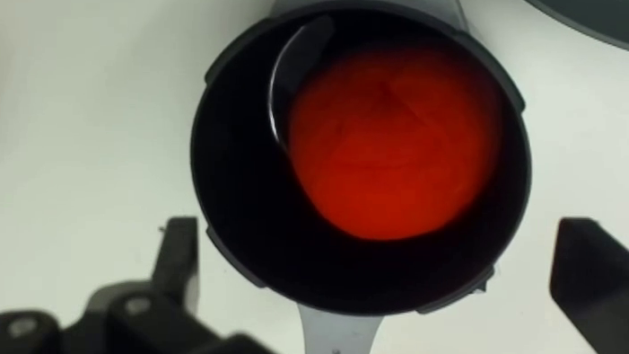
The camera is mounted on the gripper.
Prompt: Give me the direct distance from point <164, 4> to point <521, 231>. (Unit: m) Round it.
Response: 0.19 meters

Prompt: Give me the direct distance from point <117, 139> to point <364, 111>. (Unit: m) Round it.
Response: 0.16 meters

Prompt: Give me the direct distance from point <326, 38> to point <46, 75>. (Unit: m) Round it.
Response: 0.14 meters

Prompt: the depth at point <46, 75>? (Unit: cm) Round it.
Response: 31 centimeters

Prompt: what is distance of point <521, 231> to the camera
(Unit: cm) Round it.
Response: 31 centimeters

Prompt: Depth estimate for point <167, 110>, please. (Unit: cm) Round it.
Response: 31 centimeters

